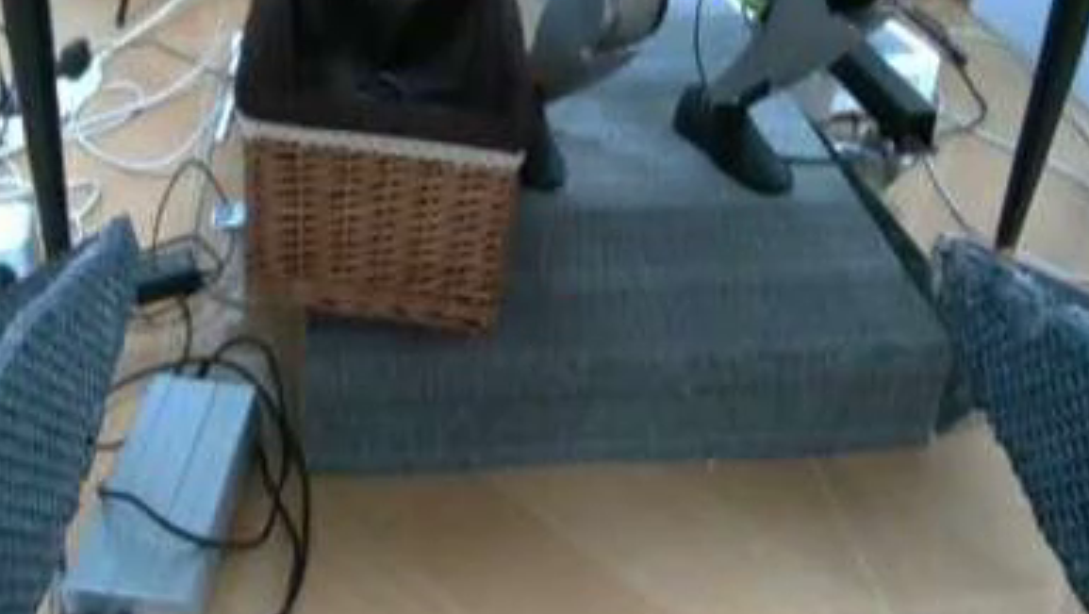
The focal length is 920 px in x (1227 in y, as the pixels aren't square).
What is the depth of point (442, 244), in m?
1.038
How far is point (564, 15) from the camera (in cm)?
116.5
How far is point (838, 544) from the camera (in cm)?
103.0
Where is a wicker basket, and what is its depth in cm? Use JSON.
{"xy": [369, 224], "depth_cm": 102.3}
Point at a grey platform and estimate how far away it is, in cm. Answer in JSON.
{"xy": [688, 315], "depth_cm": 111.9}
